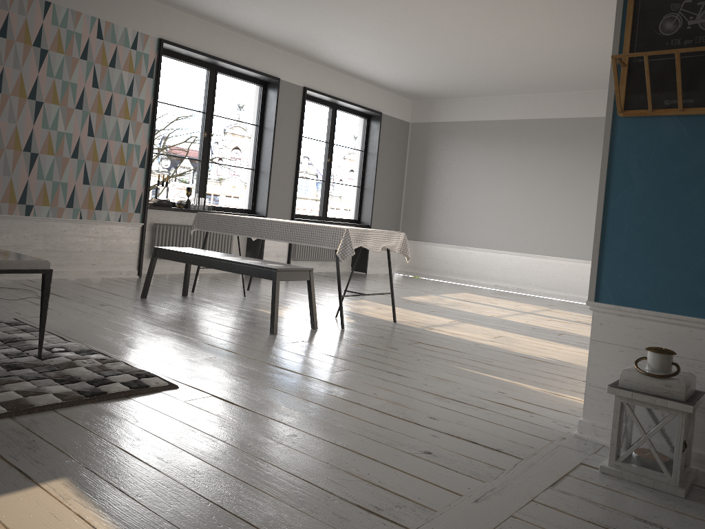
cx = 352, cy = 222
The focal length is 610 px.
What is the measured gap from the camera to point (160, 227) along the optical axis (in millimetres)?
7068

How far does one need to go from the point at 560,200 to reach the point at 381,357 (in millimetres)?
5859

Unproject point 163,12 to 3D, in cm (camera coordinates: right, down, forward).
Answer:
(-207, -231, 668)

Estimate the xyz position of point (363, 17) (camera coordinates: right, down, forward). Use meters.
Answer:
(0.11, -2.18, 6.47)

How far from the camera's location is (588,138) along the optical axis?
8639 mm

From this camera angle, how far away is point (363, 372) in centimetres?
344

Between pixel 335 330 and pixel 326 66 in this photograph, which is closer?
pixel 335 330

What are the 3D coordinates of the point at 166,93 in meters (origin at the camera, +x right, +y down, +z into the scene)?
(-12.82, -8.91, 41.94)

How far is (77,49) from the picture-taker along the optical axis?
5.98m

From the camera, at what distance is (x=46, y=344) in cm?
327

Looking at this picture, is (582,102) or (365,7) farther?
(582,102)

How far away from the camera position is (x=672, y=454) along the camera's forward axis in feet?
7.13

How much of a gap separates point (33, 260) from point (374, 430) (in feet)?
6.02

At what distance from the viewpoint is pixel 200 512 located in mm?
1693

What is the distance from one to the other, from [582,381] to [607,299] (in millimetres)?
1309

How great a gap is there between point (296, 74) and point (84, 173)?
3309 millimetres

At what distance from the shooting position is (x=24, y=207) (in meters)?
5.71

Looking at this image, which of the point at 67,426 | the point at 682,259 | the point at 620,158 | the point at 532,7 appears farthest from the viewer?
the point at 532,7

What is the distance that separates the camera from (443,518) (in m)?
1.79

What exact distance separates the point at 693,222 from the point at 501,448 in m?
1.19

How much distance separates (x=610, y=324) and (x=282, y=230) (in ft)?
9.98

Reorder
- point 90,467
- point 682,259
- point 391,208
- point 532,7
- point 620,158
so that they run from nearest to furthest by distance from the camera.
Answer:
1. point 90,467
2. point 682,259
3. point 620,158
4. point 532,7
5. point 391,208
